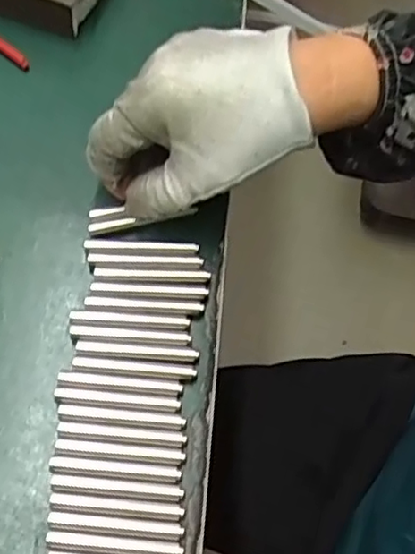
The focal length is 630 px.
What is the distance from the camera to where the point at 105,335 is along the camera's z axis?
0.300 metres

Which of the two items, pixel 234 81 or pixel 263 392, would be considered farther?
pixel 263 392

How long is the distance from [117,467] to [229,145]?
0.496ft

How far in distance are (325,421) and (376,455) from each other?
0.127ft

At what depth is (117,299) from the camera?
12.17 inches

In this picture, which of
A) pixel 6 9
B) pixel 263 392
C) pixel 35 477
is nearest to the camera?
pixel 35 477

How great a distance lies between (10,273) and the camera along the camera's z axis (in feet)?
1.037

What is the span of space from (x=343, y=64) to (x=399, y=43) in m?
0.028

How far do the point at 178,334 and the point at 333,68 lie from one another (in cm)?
13.6

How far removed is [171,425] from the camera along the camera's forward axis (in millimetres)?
283

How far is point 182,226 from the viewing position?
328 millimetres

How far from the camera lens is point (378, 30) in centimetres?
29.4

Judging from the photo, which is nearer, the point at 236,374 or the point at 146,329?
the point at 146,329

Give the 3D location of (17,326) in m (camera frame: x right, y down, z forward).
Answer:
(-0.094, 0.024, 0.304)

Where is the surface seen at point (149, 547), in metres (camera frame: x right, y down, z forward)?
(-0.025, 0.115, 0.259)

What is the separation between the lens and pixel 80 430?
0.916ft

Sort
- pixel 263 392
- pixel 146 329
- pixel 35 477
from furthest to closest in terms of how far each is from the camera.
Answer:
1. pixel 263 392
2. pixel 146 329
3. pixel 35 477

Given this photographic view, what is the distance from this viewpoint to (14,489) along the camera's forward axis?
10.66 inches

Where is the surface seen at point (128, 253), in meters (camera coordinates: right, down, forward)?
(-0.040, -0.011, 0.319)

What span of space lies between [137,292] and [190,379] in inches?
2.05

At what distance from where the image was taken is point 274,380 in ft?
1.479

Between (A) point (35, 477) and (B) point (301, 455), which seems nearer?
(A) point (35, 477)

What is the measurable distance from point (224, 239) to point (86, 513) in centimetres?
15.3
